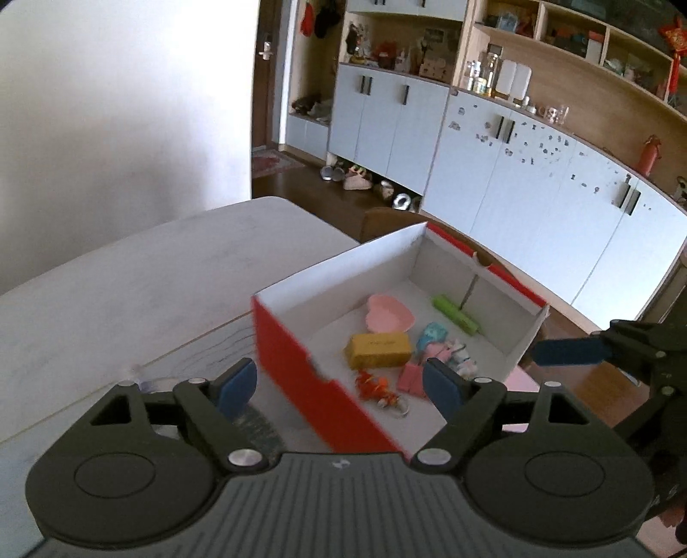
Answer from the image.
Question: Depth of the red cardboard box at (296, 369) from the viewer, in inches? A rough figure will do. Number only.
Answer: 11

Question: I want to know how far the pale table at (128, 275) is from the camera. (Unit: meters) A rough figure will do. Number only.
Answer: 0.42

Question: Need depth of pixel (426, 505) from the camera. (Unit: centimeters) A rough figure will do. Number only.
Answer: 5

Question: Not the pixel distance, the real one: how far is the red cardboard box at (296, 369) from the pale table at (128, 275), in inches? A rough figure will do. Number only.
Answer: 14

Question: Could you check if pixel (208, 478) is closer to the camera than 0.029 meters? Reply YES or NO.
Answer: NO

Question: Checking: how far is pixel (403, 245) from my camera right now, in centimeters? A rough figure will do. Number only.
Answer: 43

